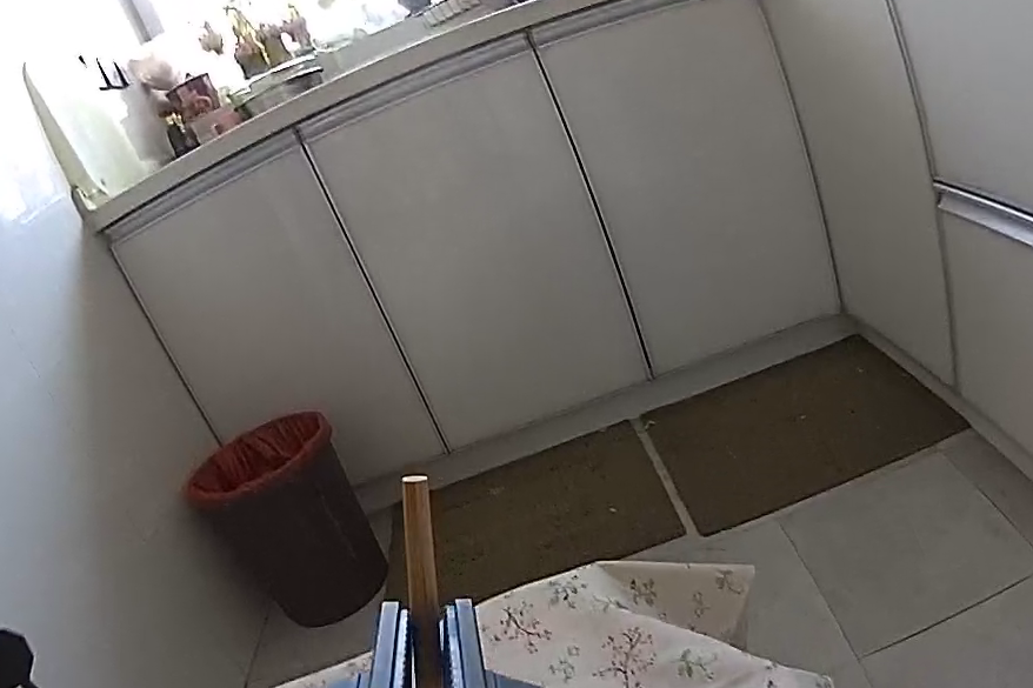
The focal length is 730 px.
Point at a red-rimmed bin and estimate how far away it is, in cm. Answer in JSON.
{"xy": [273, 492], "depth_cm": 107.4}
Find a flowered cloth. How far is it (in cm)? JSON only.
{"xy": [632, 646], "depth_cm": 54.4}
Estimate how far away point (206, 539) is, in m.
1.20
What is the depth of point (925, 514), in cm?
82.2
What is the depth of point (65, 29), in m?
1.18
